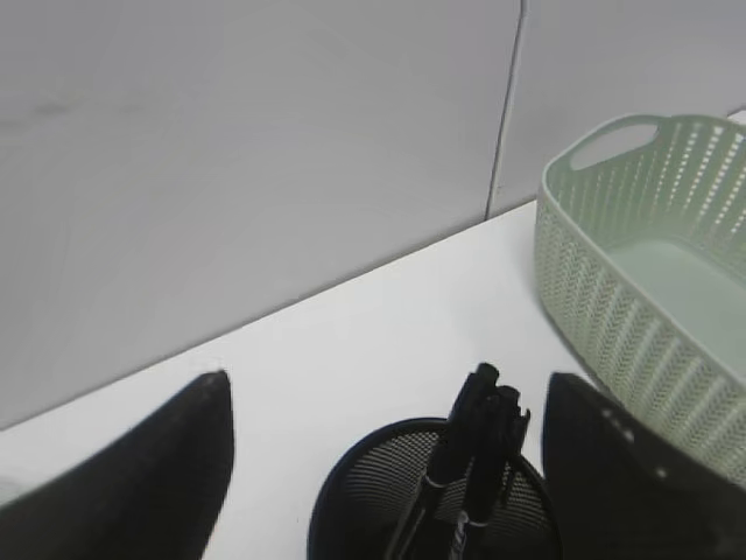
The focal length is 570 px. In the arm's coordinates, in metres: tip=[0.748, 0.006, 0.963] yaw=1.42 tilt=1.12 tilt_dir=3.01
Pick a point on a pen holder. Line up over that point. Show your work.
Pen holder: pixel (366, 492)
Where the gripper would land: (385, 553)
Offset right in the picture: about -0.006 m
Offset up in the picture: about 0.018 m
Picture right, in the arm's axes = (cos(yaw), sin(yaw)) = (cos(1.42), sin(1.42)) = (0.150, 0.989)
Picture up, in the arm's axes = (-sin(yaw), cos(yaw)) = (-0.989, 0.150)
Move = offset right * picture right + offset up * picture up = -0.006 * (0.150, 0.989) + 0.018 * (-0.989, 0.150) = (-0.019, -0.003) m
Goal = tip + move = (0.748, 0.006) + (-0.019, -0.003) = (0.729, 0.003) m
Length of the move = sqrt((-0.019)^2 + (-0.003)^2) = 0.019 m
Lined up before moving (within 0.02 m)? 0.019 < 0.02, so yes
